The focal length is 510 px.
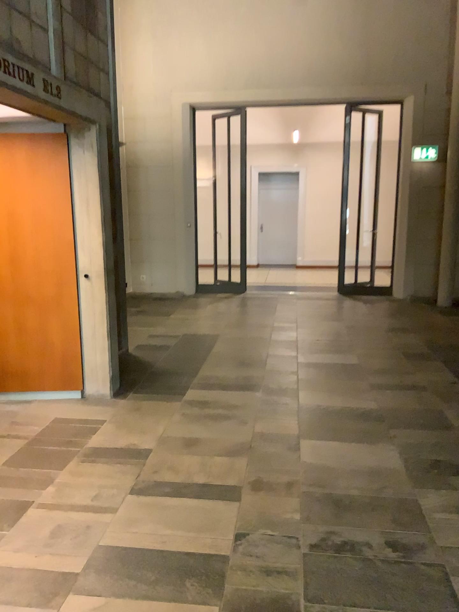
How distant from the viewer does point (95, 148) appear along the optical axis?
3711 mm

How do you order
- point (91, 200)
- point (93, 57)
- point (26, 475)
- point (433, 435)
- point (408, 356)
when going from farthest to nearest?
point (408, 356) → point (93, 57) → point (91, 200) → point (433, 435) → point (26, 475)

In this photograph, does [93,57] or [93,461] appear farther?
[93,57]

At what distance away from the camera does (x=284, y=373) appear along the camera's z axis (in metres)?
4.51

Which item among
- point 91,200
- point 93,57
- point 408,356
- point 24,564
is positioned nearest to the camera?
point 24,564

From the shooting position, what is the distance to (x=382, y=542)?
2250mm

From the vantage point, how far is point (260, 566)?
2102 mm

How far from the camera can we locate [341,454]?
9.97 ft

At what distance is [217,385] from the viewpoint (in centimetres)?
425

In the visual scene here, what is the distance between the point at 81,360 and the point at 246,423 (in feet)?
4.68

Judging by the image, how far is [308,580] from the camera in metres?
2.03

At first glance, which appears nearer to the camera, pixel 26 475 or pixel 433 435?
pixel 26 475

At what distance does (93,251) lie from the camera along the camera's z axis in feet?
12.6

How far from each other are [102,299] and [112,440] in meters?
1.14

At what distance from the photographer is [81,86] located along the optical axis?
399 cm

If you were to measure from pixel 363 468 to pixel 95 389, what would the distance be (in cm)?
216

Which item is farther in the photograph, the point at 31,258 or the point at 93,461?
the point at 31,258

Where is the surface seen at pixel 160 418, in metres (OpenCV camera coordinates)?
(-0.49, 0.85, 3.62)

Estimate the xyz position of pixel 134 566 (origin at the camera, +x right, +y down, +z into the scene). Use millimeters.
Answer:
(-394, 1112, 2119)

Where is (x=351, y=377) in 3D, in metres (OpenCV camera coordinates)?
(1.05, 0.67, 4.35)

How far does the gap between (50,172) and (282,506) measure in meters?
2.79

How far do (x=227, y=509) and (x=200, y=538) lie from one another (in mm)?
252

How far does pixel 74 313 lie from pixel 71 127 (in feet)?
4.51
